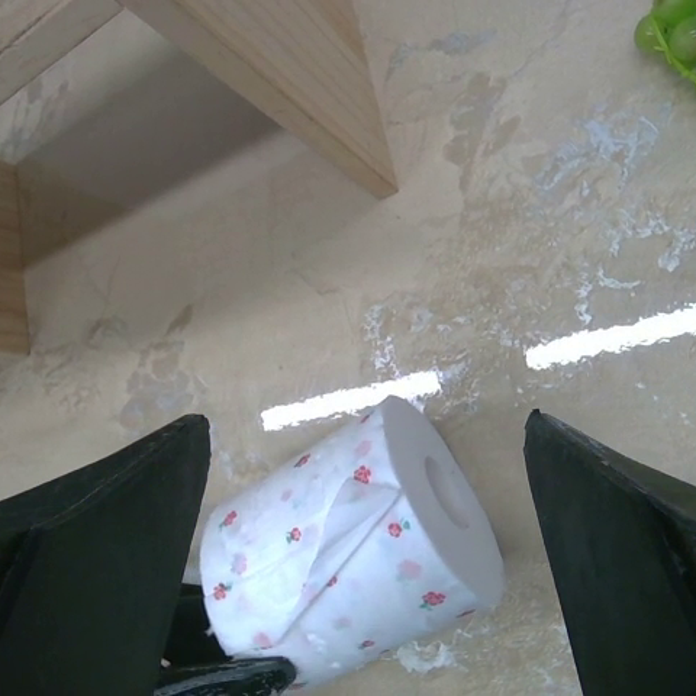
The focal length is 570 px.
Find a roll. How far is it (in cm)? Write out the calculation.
Location: (360, 550)
Edge pixels: (288, 463), (392, 649)
Size in the image = sqrt((392 - 288)**2 + (649 - 463)**2) = 213 px
Real size ~ 10.0 cm
Distance from the camera = focal length * real size / size in the image = 570 * 10.0 / 213 = 26.8 cm
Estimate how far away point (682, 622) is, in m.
0.072
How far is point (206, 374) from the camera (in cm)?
42.6
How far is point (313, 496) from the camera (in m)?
0.260
